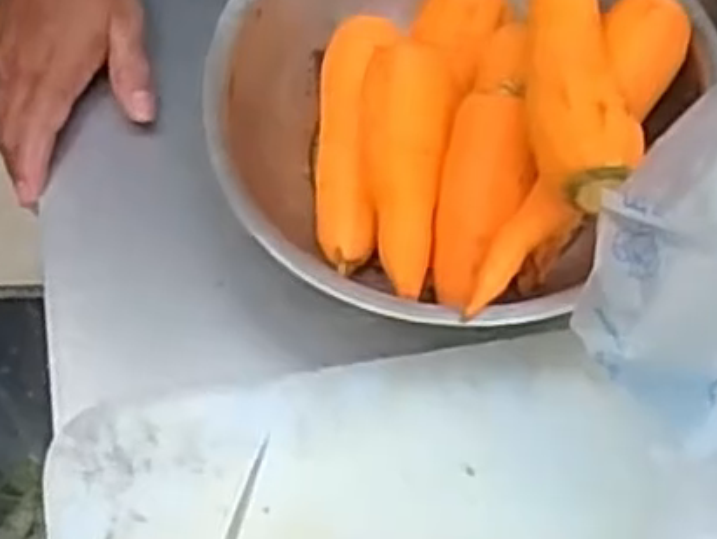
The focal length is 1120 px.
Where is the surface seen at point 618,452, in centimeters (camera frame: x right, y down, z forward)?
(12.5, 8.8, 53.2)

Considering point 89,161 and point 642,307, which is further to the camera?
point 89,161

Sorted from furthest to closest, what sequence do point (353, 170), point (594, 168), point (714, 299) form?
point (353, 170)
point (594, 168)
point (714, 299)

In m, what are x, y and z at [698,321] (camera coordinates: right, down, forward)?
(0.138, 0.021, 0.452)

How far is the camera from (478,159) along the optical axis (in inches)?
22.27

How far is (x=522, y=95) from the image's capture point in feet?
1.851

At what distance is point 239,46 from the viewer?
1.992 ft

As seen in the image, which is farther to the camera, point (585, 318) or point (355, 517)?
point (355, 517)

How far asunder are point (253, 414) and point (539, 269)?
0.565 ft

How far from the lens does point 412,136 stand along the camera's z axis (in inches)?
22.53

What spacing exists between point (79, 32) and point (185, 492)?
280 mm

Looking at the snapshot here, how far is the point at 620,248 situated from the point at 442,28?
0.227m

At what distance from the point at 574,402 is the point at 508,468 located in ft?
0.159

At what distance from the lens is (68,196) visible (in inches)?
25.35

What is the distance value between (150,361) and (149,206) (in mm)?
98

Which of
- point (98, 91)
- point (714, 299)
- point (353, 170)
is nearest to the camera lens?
point (714, 299)

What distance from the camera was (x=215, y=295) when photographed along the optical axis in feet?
2.077

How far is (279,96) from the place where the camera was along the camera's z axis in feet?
2.130

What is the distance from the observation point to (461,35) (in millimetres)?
632

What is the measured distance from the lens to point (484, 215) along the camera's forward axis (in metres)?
0.563

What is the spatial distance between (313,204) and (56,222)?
14.7 centimetres

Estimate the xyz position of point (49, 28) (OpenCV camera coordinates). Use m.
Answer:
(-0.178, -0.139, 0.655)

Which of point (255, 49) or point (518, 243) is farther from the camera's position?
point (255, 49)
